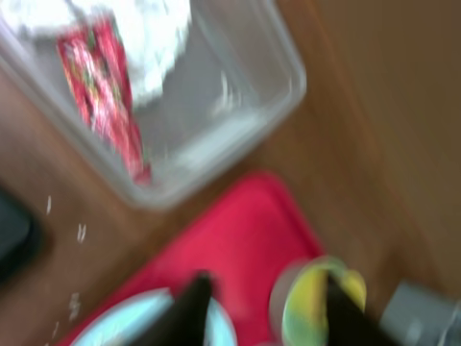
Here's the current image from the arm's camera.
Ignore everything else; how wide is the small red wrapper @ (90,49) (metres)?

0.05

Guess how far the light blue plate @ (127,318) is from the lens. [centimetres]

29

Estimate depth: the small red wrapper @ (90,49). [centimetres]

26

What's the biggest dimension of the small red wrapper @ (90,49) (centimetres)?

12

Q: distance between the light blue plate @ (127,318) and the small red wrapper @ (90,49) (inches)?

9

